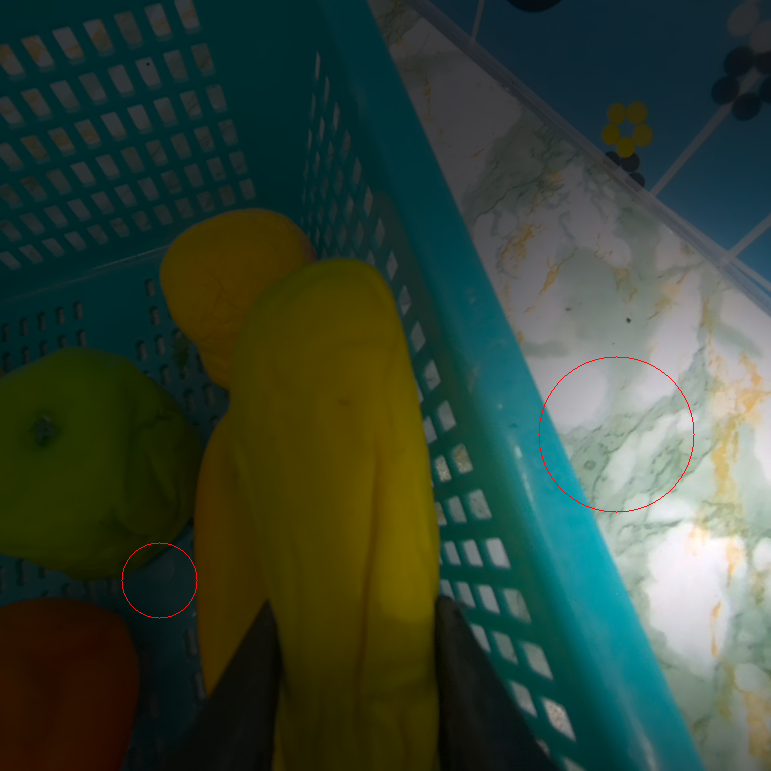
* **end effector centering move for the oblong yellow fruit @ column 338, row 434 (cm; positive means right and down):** (-0.2, -4.4)
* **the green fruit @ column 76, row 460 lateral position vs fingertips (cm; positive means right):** -7.7
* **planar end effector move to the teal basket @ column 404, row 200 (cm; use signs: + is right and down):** (+1.4, -7.6)
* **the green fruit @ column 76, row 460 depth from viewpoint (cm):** 12.1
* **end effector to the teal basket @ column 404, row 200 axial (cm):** 4.9
